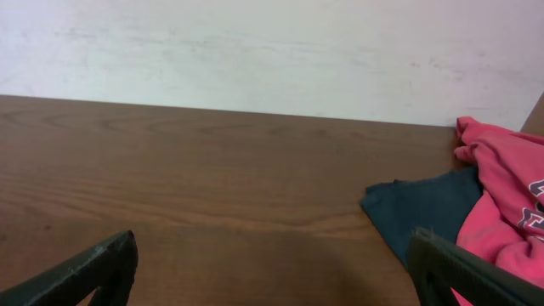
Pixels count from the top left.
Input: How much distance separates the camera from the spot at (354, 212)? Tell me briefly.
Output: Depth: 356 millimetres.
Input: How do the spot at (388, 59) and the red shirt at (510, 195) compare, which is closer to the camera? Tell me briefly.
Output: It's the red shirt at (510, 195).
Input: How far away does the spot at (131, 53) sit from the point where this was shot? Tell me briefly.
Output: About 561 millimetres from the camera.
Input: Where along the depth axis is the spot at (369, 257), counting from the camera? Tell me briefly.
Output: 297 millimetres or so.
